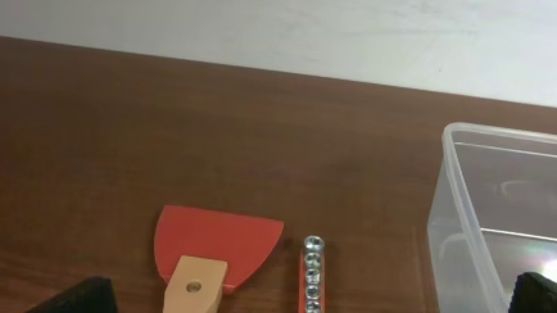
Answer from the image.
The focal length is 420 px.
Operator: Is the wooden handle still farther away than 5.7 centimetres along the line the tool tip is pointing? (yes/no)
Robot: Yes
Operator: Please report the left/right offset of the wooden handle from the gripper. Use cm. Count right as positive.
Robot: -8.1
